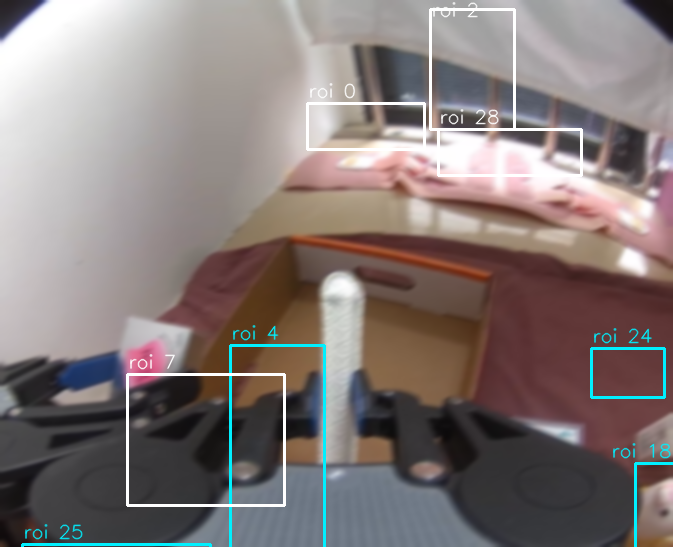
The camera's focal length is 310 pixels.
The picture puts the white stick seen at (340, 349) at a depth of 15.2cm.
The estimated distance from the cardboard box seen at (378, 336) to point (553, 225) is 34.2cm.
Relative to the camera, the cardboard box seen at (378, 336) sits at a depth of 33.7cm.
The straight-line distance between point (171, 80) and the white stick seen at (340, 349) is 44.4cm.
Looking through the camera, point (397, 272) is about 32.4cm away.
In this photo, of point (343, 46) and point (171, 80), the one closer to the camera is point (171, 80).
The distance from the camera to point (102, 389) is 34.5cm.
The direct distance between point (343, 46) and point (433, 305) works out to 69.7cm.
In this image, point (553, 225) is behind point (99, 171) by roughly 12.1cm.
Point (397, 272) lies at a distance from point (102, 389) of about 43.0cm.
